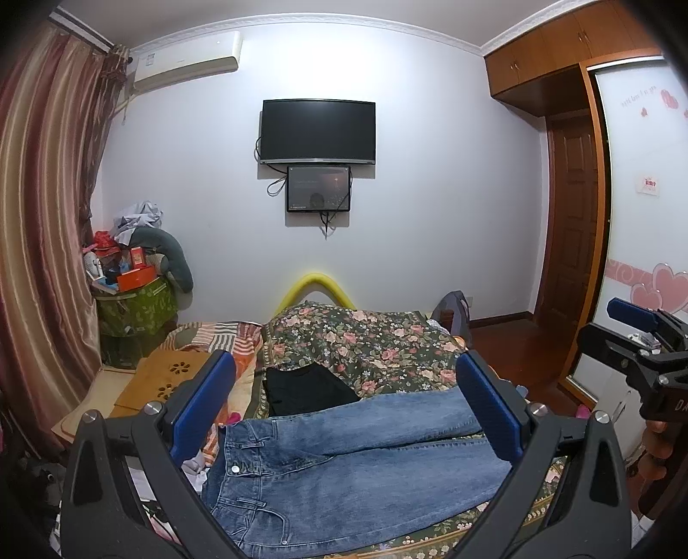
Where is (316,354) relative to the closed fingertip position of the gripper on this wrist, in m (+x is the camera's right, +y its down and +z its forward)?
(-0.098, 0.227, 0.744)

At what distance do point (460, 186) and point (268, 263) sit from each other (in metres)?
1.51

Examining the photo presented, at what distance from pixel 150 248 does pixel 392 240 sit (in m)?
1.64

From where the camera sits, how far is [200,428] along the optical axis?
76 mm

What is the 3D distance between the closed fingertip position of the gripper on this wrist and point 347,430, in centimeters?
43.8

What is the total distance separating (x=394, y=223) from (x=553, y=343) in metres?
1.77

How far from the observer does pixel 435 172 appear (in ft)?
5.67

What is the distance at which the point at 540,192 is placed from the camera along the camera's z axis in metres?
1.93

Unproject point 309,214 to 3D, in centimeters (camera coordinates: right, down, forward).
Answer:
(-23.1, -40.9, 167.7)

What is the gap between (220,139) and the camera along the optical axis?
4.703 ft

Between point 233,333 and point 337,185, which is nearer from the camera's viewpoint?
point 233,333

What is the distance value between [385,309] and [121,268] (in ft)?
6.16

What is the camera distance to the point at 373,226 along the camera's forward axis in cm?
176.5

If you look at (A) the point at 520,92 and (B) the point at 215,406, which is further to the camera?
(A) the point at 520,92

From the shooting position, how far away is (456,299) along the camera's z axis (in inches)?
72.09

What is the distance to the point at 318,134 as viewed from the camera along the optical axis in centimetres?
147.7

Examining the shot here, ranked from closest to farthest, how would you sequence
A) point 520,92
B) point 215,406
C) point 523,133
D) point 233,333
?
point 215,406 < point 233,333 < point 520,92 < point 523,133

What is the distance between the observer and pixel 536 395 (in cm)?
119.1

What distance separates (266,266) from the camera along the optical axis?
5.645 feet

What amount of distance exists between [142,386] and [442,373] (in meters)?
0.96

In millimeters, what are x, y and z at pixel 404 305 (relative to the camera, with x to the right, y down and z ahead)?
(455, 216, 1973)

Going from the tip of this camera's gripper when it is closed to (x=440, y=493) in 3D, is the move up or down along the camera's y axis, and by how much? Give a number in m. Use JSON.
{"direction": "down", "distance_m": 0.322}

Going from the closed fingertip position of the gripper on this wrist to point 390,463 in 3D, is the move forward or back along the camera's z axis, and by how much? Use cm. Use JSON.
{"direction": "forward", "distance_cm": 25.1}

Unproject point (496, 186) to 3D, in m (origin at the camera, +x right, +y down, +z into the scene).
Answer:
(1.247, -0.751, 1.834)

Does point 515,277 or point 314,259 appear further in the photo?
point 515,277

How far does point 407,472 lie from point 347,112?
1793mm

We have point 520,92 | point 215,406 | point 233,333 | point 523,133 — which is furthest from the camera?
point 523,133
